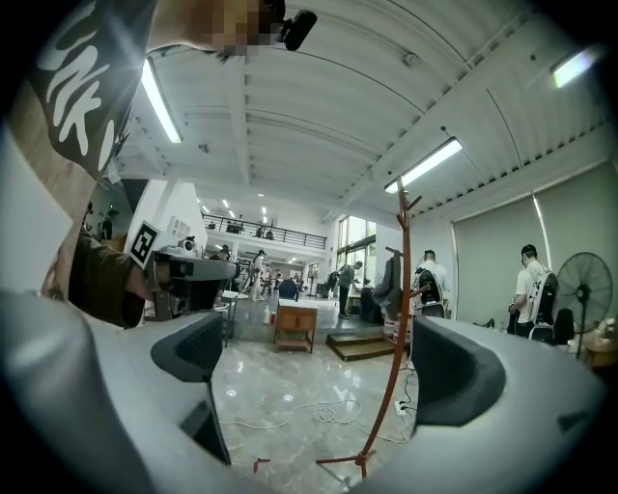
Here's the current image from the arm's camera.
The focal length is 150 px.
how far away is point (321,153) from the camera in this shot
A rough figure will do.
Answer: Its depth is about 193 centimeters.
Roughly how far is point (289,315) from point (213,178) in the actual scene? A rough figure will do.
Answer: That's roughly 290 centimeters.
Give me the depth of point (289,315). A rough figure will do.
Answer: Point (289,315) sits about 208 centimeters away.
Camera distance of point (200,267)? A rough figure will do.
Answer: It's roughly 18 centimeters from the lens.
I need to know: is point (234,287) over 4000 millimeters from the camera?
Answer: no
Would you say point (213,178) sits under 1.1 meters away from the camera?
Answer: no
